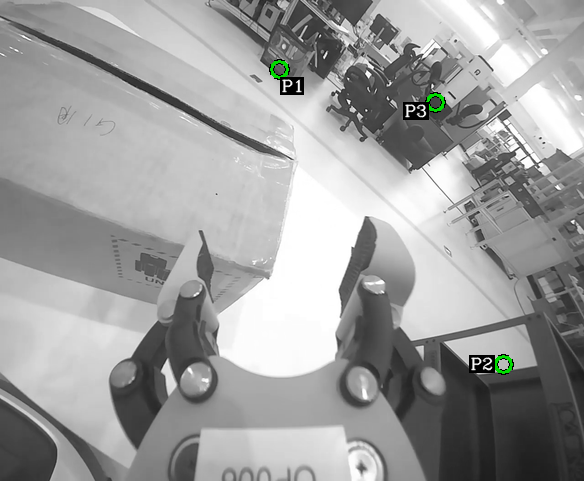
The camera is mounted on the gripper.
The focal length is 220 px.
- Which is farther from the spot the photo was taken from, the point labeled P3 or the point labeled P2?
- the point labeled P3
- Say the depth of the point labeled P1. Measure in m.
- 2.52 metres
